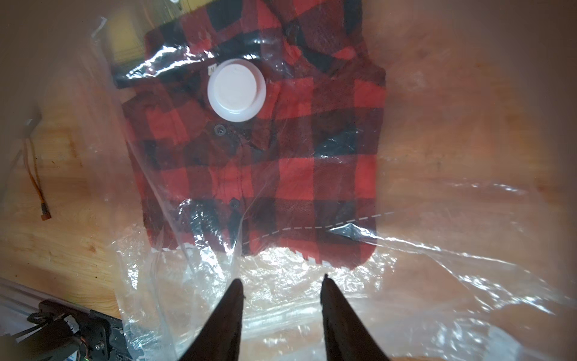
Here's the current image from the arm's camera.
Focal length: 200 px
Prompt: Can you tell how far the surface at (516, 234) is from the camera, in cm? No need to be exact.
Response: 18 cm.

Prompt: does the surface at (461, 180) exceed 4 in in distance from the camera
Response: Yes.

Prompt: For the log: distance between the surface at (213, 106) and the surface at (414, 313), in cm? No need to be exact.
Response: 29 cm.

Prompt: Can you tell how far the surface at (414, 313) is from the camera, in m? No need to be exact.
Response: 0.22 m.

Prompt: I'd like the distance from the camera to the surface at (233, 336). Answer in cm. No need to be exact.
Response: 8 cm.

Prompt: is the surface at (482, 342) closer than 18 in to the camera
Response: Yes.

